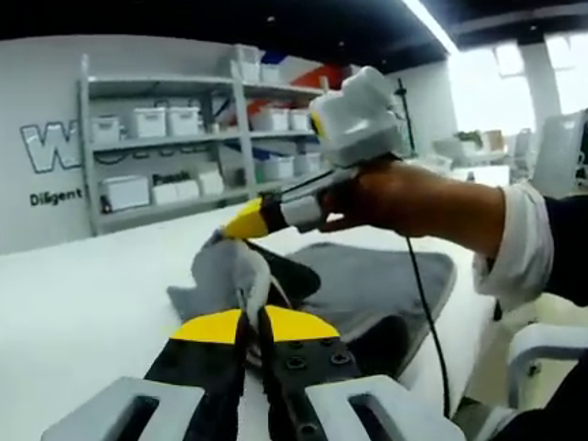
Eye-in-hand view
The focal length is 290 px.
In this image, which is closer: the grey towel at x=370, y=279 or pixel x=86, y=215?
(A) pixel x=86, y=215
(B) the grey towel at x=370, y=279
B

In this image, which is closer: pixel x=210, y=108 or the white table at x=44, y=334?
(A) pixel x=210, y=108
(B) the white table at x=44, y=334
B

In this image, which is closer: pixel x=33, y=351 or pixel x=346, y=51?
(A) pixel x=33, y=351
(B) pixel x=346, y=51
A

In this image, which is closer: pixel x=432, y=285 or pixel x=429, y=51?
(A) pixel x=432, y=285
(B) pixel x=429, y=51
A

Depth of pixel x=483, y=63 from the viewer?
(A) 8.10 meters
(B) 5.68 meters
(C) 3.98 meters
C

